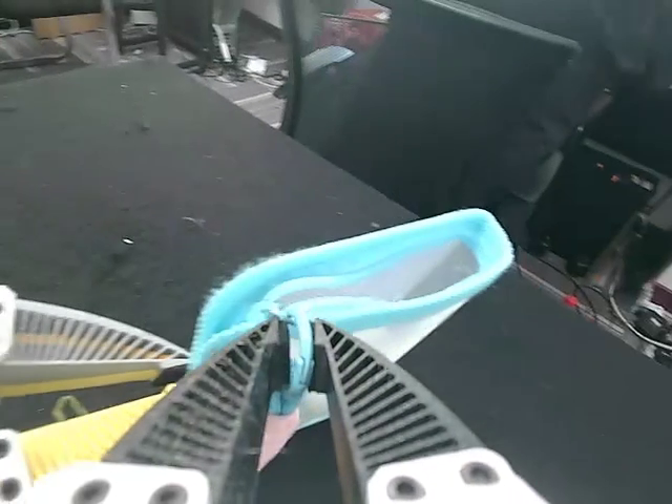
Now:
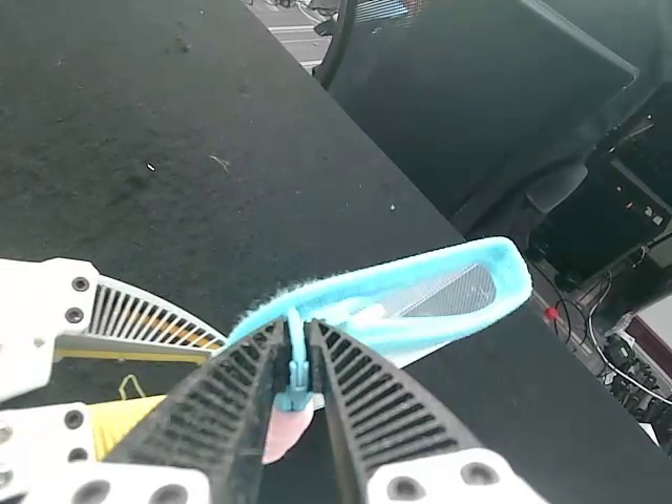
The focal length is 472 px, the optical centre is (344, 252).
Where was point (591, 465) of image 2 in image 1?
[640, 431]
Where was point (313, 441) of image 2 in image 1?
hidden
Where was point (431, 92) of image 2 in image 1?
[387, 114]
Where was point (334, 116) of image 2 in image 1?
[297, 155]
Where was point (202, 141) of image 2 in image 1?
[173, 206]
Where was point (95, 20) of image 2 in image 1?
[52, 122]
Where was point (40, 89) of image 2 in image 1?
[9, 195]
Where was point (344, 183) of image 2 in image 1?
[321, 213]
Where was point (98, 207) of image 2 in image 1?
[82, 290]
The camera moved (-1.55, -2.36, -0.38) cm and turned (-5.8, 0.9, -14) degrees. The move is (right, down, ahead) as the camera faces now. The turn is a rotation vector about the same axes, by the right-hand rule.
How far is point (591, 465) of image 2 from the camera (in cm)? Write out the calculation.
In image 1: (640, 431)
Lens distortion: small
Without the rotation = (640, 431) rotated by (5.8, -0.9, 14) degrees = (575, 439)
Shift in y = 439 - 465 = -26 px
Pixels from centre = 439 - 252 = 187 px
Depth = (focal length * move down - pixels from centre * move ahead) / shift = (472 * (-2.36) - 187 * (-0.38)) / (-26) = (-1113.92 - (-71.06)) / (-26) = -1042.86 / (-26) = 40.1 cm
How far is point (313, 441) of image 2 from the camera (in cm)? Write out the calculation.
In image 1: hidden, so can't triangulate
Depth ~ 33.1 cm
